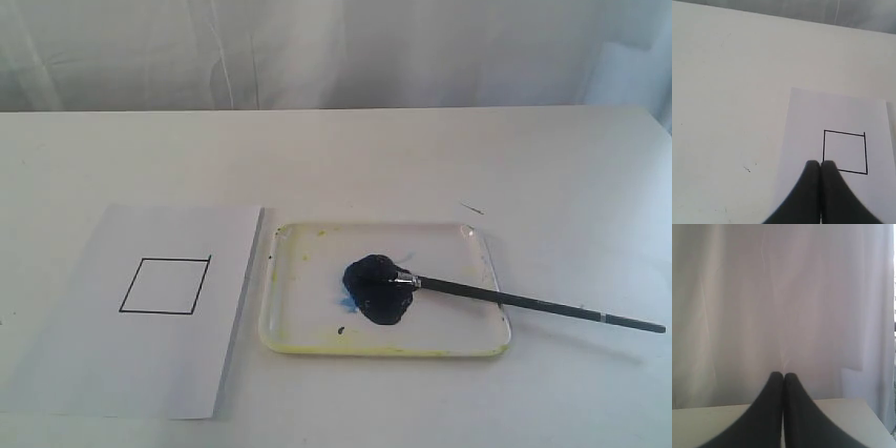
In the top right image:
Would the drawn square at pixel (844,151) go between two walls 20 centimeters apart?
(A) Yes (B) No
(A)
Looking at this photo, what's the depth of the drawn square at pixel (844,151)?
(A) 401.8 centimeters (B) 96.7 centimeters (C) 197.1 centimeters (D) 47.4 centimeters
(D)
